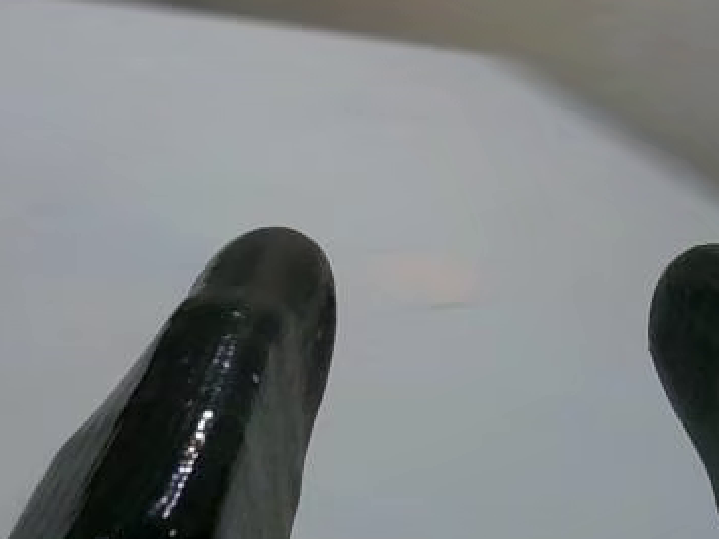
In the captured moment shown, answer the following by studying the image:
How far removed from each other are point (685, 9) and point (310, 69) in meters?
0.398

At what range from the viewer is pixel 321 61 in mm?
812

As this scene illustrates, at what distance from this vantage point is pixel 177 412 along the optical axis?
6.5cm

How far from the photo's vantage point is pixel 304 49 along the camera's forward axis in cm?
82.4

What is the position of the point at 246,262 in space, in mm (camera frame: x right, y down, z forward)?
(-12, -1, 89)

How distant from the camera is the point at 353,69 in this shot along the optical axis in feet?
2.656

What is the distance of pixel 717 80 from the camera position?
801 millimetres

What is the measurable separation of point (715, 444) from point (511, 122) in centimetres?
69.9

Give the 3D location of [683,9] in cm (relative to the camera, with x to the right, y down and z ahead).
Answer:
(34.1, -27.3, 81.9)

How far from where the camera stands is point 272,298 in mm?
80

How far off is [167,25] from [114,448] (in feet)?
2.716

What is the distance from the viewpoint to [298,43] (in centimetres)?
82.7

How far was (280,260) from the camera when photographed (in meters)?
0.091

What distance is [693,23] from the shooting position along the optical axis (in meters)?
0.813

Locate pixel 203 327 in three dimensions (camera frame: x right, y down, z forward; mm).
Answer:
(-13, 5, 74)
